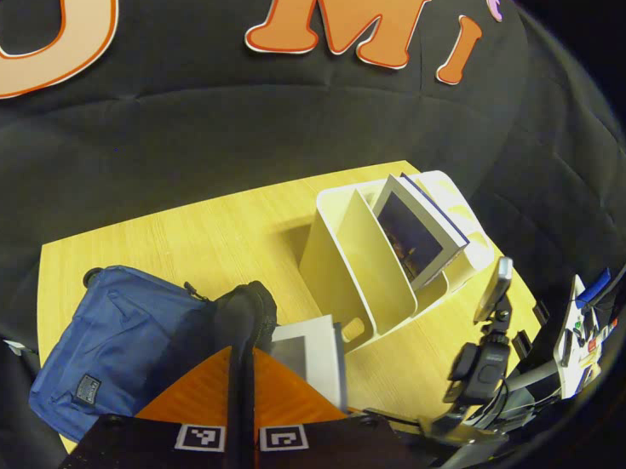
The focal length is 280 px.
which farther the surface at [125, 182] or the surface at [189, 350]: surface at [125, 182]
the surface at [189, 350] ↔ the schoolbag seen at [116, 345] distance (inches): 4.1
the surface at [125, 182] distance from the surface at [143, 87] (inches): 8.7
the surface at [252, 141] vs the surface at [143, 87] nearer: surface at [143, 87]
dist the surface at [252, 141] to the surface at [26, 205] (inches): 18.4
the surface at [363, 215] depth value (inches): 18.0
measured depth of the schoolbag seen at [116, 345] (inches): 10.4
